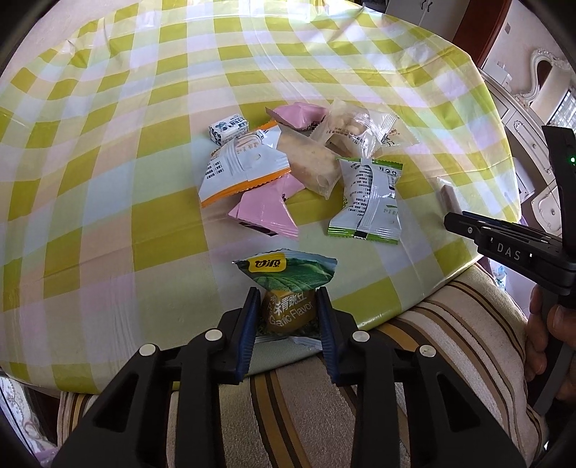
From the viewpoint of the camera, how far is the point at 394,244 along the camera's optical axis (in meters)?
0.162

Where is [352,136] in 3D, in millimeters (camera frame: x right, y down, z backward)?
(52, -84, -162)

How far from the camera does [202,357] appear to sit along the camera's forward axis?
62 mm

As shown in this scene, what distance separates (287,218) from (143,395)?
0.333 feet

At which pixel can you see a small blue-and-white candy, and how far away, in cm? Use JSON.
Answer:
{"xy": [228, 129], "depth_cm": 17.2}

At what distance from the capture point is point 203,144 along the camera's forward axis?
0.590ft

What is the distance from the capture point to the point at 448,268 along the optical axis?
0.161m

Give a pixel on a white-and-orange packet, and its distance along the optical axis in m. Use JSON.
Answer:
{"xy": [241, 166], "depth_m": 0.128}

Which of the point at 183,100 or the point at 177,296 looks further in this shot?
the point at 183,100

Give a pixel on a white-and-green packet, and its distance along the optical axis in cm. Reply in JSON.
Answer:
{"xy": [370, 201], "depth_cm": 14.4}

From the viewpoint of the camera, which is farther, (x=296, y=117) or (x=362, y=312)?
(x=296, y=117)

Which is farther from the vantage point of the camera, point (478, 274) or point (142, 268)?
point (478, 274)

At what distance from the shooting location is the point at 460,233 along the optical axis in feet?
0.526

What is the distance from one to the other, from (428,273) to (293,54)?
41.2 cm

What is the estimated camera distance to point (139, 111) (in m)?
0.198

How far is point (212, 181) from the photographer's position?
0.428 feet

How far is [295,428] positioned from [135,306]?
0.387 feet

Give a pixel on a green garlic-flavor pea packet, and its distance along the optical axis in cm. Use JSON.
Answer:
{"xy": [288, 284], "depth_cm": 10.3}

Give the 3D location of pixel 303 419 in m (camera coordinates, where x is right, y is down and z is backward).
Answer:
(0.007, 0.085, -0.080)

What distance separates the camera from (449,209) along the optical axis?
0.615 ft

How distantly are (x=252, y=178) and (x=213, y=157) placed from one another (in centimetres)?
3.2

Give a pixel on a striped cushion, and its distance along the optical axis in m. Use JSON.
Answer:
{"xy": [447, 330], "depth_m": 0.111}
